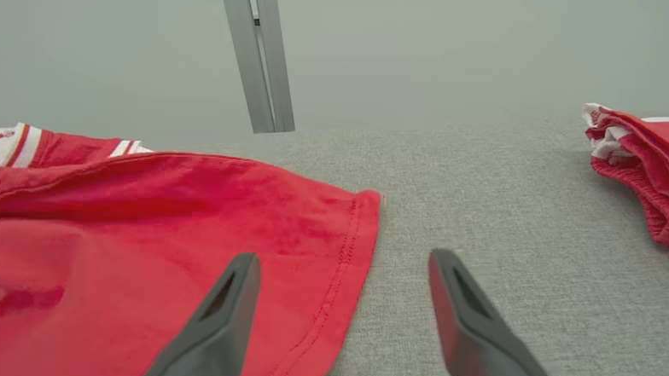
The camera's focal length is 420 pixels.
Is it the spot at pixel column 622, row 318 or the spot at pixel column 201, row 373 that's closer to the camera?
spot at pixel column 201, row 373
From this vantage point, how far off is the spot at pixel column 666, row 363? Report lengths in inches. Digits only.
7.0
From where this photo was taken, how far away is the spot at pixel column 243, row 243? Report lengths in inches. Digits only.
9.9
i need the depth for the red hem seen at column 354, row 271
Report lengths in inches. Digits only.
9.1
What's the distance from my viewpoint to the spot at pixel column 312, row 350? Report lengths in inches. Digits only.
7.3
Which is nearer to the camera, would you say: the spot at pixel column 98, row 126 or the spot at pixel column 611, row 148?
spot at pixel column 611, row 148
